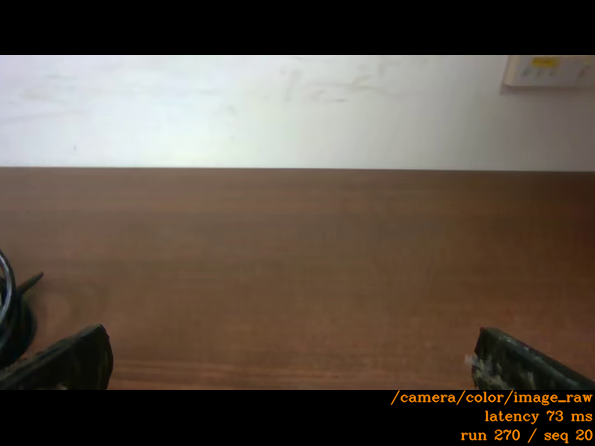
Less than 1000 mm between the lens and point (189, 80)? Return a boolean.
True
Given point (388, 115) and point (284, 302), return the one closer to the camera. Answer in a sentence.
Point (284, 302) is closer.
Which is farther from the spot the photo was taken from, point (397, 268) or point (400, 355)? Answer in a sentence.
Point (397, 268) is farther.
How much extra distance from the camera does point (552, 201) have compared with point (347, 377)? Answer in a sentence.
The gap is 254 mm.
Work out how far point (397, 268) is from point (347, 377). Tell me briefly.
Somewhere around 152 mm.
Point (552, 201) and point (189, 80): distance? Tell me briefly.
Somewhere around 564 mm.
